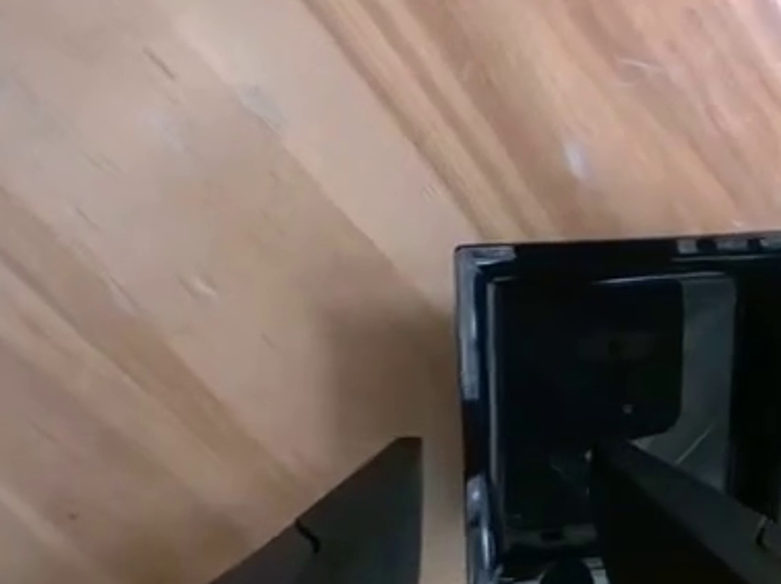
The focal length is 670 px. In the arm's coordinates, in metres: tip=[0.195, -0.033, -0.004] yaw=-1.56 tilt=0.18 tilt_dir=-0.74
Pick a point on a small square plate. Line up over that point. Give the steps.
Small square plate: pixel (658, 397)
Spot straight below the gripper: (512, 453)
Offset right in the picture ≈ 0.025 m
Offset up in the picture ≈ 0.009 m
Picture right, in the arm's axes = (cos(yaw), sin(yaw)) = (cos(-1.56), sin(-1.56)) = (0.011, -1.000)
Picture up, in the arm's axes = (-sin(yaw), cos(yaw)) = (1.000, 0.011)
Move = offset right × picture right + offset up × picture up = 0.025 × (0.011, -1.000) + 0.009 × (1.000, 0.011) = (0.009, -0.025) m
Goal = tip + move = (0.195, -0.033) + (0.009, -0.025) = (0.204, -0.058) m
Distance to move = √(0.009² + (-0.025)²) = 0.027 m
Lined up already (within 0.02 m)? 0.027 ≥ 0.02, so no
